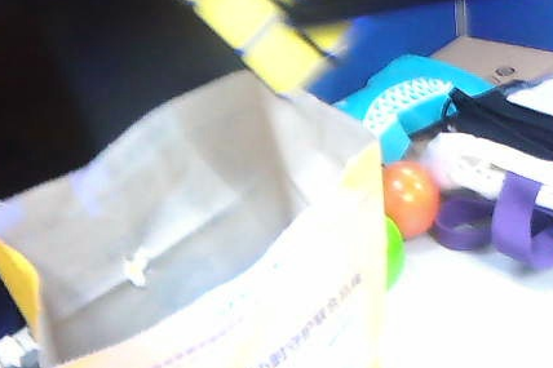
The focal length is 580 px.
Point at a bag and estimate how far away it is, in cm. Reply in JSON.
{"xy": [195, 279], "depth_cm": 30.6}
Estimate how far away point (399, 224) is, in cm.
55.2
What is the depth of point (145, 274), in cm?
28.6
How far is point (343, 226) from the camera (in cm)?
25.1
